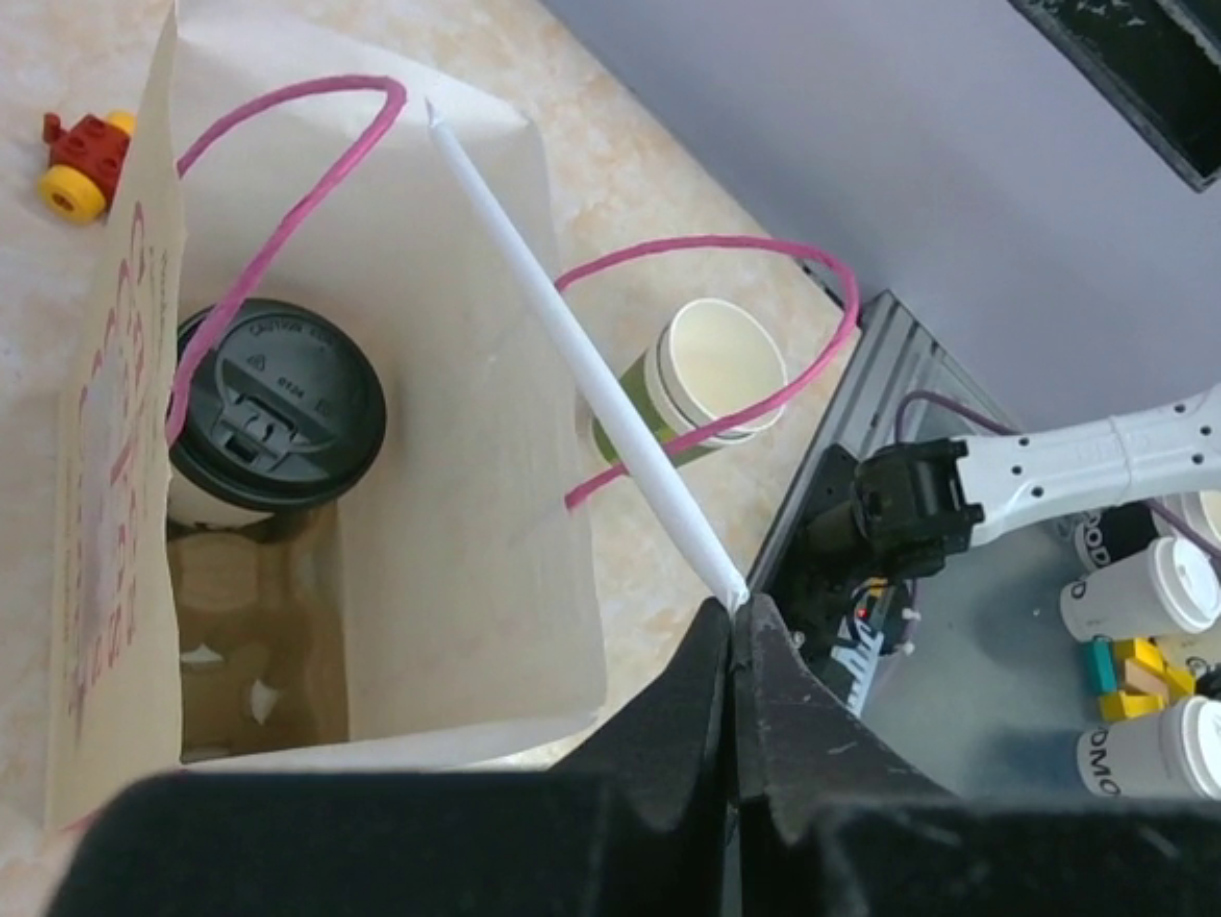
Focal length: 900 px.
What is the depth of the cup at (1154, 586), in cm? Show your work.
Real size ≈ 13.9 cm
Edge pixels: (1061, 599), (1216, 578)
Size in pixels = √((1216 − 1061)² + (599 − 578)²) = 156 px
Depth = focal length × real size ÷ size in pixels = 900 × 13.9 ÷ 156 = 80.2 cm
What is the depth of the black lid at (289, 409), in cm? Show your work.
Real size ≈ 8.6 cm
Edge pixels: (225, 500), (343, 333)
Size in pixels = √((343 − 225)² + (500 − 333)²) = 204 px
Depth = focal length × real size ÷ size in pixels = 900 × 8.6 ÷ 204 = 37.9 cm
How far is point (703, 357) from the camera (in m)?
0.538
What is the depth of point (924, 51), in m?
0.720
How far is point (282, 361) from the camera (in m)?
0.367
